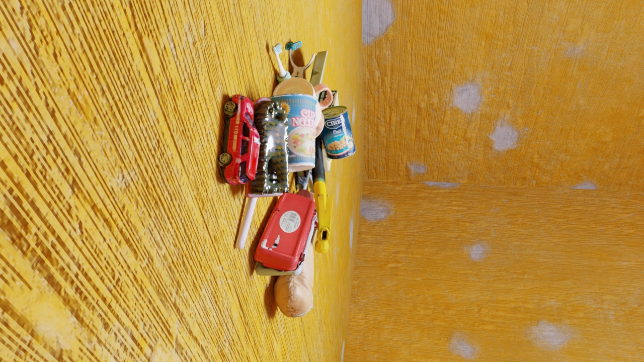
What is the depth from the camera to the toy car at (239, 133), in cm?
61.5
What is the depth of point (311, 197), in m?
1.097
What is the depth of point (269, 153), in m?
0.645
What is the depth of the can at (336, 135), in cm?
110.2
